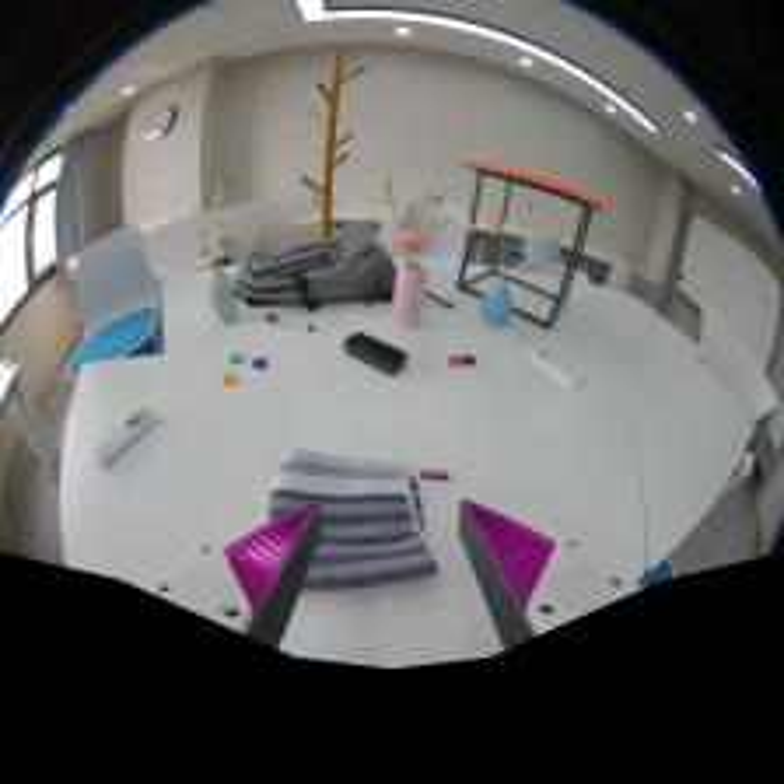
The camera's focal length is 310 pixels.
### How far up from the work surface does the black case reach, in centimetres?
3.5

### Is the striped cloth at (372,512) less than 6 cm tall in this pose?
yep

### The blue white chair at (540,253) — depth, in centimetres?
220.4

